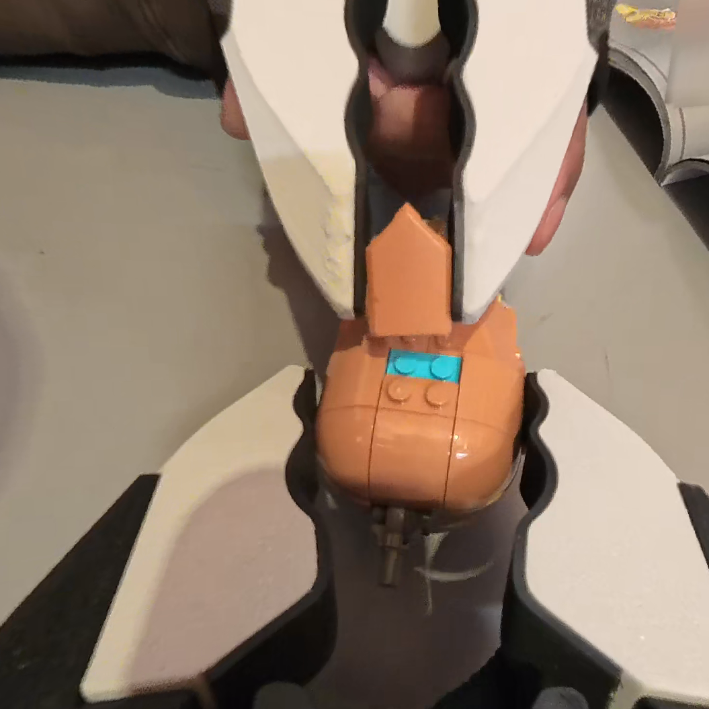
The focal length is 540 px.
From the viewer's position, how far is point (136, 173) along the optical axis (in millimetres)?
246

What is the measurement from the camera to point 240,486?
0.09 metres

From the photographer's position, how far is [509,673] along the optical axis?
135mm

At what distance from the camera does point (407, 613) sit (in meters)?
0.15

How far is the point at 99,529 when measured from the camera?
0.08 m

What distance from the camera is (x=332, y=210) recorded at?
99 mm

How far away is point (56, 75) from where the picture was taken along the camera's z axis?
0.915 ft

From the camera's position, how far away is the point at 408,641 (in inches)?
5.59

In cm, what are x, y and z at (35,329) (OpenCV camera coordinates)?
(-10.9, -0.7, 20.7)

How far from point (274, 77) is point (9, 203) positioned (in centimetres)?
17.9

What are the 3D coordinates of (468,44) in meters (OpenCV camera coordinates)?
(0.022, -0.057, 0.105)

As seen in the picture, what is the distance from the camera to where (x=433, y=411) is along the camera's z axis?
4.35 inches

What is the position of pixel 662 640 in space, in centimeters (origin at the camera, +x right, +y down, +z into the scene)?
(3.8, 3.6, 6.0)

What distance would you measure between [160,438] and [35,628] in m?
0.11
